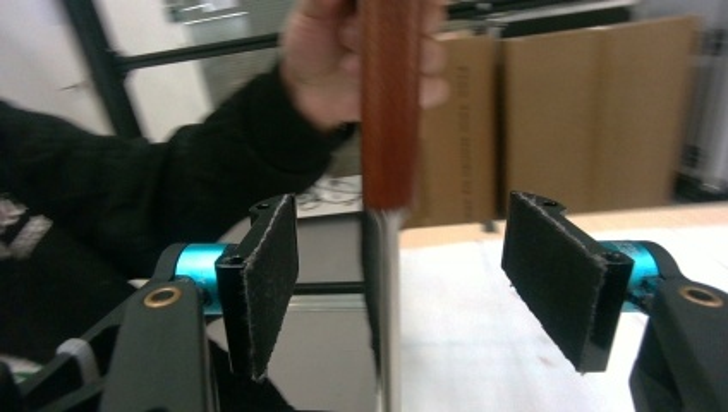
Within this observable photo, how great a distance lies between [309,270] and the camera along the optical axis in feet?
6.519

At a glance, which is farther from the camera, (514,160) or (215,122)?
(514,160)

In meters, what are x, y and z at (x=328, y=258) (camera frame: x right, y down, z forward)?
(-0.187, 0.285, 2.069)

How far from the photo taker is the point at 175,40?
8.326 feet

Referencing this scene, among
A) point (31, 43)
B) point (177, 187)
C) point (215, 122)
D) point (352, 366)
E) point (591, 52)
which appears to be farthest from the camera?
point (31, 43)

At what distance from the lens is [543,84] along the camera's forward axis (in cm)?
160.3

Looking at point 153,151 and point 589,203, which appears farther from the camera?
point 589,203

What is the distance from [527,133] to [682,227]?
125.9 cm

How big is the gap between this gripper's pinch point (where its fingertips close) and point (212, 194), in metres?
0.248

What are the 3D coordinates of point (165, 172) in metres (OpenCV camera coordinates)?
(-0.177, -0.031, 0.334)

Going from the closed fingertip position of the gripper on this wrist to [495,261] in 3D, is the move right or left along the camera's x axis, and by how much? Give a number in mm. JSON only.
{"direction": "right", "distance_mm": 167}

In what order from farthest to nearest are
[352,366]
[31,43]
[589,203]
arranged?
1. [31,43]
2. [589,203]
3. [352,366]

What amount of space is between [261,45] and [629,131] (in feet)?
5.360

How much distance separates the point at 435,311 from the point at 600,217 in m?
0.344

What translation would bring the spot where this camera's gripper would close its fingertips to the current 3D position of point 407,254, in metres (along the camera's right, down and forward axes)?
(0.057, 0.062, 0.432)

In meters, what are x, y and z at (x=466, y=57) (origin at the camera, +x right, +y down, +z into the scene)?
(0.401, -0.579, 1.437)

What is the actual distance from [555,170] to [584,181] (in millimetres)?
163

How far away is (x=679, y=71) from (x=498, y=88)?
0.782 meters

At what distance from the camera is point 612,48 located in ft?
5.172

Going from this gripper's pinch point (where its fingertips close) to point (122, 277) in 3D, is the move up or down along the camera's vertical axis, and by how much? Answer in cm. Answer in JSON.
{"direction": "down", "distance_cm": 6.2}

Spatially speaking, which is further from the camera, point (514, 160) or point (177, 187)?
point (514, 160)

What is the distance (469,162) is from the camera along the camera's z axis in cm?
157.8

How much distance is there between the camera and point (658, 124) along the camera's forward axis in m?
1.691

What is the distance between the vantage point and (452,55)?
1.368m

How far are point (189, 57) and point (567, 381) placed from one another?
1211 millimetres

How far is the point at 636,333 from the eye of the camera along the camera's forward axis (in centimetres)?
34.2

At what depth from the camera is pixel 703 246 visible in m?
0.451
